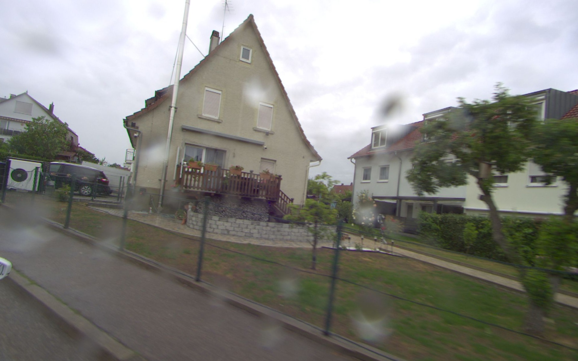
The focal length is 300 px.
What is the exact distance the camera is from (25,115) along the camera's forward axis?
43693 millimetres

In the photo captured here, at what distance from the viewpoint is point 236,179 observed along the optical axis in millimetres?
11911

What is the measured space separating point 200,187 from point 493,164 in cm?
1175

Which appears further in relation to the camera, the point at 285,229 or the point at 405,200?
the point at 405,200

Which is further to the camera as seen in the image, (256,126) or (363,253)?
(256,126)

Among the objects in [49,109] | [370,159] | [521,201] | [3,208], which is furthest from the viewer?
[49,109]

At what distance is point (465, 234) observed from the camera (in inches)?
441

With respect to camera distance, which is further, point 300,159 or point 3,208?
point 300,159

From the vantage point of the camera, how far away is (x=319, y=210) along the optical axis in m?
6.34

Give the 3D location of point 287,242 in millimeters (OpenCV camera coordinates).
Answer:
(-95, 1721, 9938)

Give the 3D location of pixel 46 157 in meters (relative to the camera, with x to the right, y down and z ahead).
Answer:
(-27.60, -3.37, 33.60)

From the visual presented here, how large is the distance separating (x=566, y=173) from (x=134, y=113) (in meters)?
13.6

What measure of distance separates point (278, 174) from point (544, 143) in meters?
12.1

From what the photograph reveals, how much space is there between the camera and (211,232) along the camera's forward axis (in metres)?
9.64

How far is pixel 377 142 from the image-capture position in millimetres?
25128

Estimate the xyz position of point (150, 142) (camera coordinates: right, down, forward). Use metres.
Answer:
(-6.10, -1.95, 12.96)

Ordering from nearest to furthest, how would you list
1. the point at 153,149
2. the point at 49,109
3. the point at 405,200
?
the point at 153,149 < the point at 405,200 < the point at 49,109

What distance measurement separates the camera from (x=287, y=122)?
15.8 metres

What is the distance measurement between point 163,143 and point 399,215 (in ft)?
44.6

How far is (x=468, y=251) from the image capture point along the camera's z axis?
13.2 m

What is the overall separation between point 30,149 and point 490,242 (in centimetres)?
4212

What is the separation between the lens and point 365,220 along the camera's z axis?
46.3ft

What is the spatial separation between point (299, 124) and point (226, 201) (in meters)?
6.21
